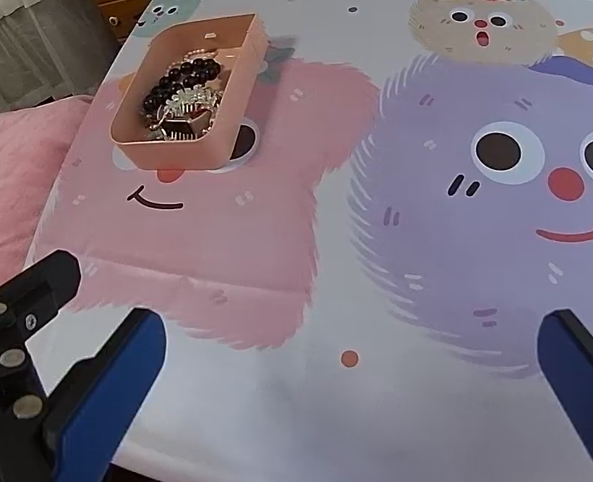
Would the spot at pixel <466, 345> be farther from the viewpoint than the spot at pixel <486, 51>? No.
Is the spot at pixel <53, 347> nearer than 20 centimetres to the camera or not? No.
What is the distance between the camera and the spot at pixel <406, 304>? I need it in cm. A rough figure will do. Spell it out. Thirty-two centimetres.
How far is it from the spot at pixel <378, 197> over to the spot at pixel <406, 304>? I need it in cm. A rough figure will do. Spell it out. Nine centimetres.
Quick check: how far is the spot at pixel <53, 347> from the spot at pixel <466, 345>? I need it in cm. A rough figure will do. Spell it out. Thirty-seven centimetres.
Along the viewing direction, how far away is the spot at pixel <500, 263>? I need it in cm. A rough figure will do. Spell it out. Thirty-one centimetres.
